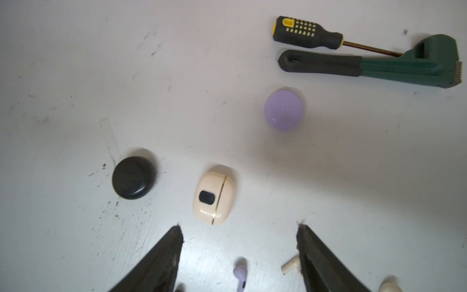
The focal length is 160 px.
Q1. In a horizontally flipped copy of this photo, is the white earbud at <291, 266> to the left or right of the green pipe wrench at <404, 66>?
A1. Right.

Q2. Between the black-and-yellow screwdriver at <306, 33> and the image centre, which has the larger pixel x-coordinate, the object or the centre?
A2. The object.

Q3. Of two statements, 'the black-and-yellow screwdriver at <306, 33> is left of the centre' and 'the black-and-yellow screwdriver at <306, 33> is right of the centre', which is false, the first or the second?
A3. The first.

